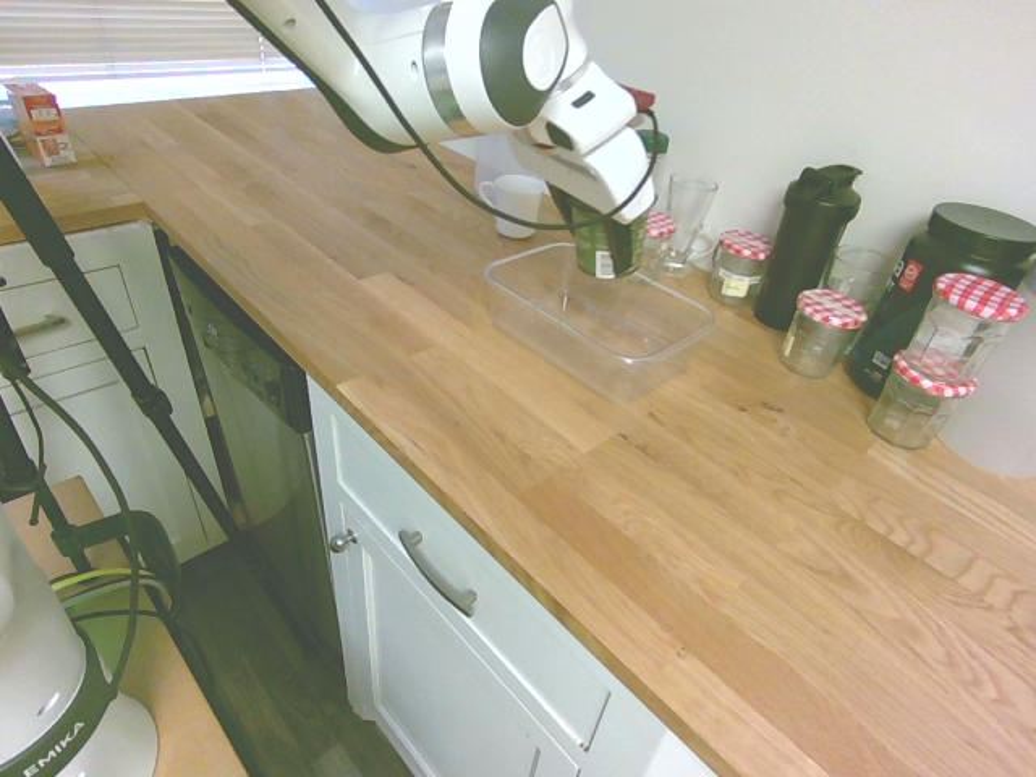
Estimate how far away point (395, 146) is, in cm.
51.6
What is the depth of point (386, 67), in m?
0.459
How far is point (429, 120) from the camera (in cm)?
47.1
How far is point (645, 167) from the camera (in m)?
0.546
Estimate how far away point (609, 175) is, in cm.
53.4
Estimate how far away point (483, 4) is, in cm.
42.2
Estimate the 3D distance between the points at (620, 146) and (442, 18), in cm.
17.7
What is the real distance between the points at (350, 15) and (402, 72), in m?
0.056
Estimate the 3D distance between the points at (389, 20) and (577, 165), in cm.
20.4
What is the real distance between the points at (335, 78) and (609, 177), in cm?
22.8
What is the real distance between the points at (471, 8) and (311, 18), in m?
0.106
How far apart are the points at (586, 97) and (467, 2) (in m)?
0.136
